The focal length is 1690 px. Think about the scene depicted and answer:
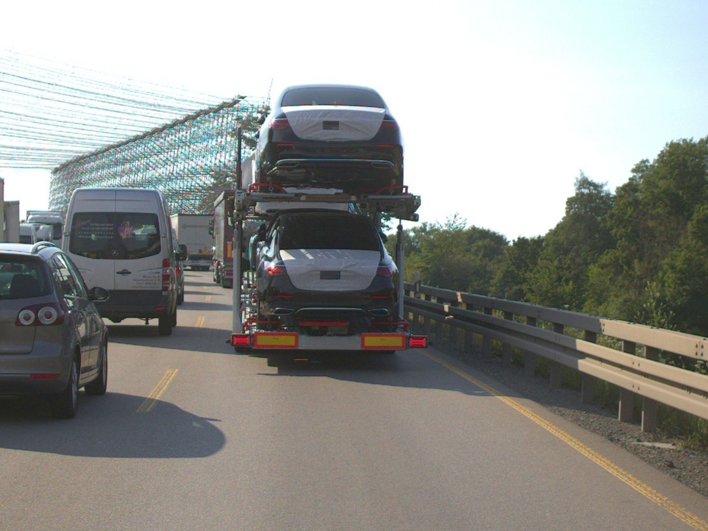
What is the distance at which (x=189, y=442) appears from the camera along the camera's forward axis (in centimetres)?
1354

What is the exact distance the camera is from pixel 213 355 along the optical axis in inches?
975

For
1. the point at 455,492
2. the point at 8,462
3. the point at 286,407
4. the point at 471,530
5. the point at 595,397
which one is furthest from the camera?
the point at 595,397

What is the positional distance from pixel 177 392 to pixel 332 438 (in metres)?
4.35

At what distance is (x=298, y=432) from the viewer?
47.4 feet

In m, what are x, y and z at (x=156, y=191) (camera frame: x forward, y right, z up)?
(29.41, -3.44, 1.28)

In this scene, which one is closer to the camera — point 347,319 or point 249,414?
point 249,414

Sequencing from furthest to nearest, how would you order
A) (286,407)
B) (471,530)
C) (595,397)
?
(595,397) → (286,407) → (471,530)

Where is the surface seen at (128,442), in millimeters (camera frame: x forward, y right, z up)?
(13383, -1792, -1398)

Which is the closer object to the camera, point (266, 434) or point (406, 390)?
point (266, 434)

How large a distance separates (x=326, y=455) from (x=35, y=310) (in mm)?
3148

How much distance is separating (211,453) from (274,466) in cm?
84

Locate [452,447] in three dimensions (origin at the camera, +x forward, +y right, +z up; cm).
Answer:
(1345, 79, -144)

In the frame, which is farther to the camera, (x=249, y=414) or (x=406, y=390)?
(x=406, y=390)

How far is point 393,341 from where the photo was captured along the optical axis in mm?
21296

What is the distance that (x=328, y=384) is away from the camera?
63.7 feet

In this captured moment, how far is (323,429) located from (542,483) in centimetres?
357

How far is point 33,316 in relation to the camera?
14.5 m

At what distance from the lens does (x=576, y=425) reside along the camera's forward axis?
1527 centimetres

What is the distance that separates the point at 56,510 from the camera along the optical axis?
9954 mm

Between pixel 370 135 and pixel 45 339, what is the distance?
751 cm

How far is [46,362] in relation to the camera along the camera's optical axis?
14434 mm

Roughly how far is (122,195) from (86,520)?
20.1m
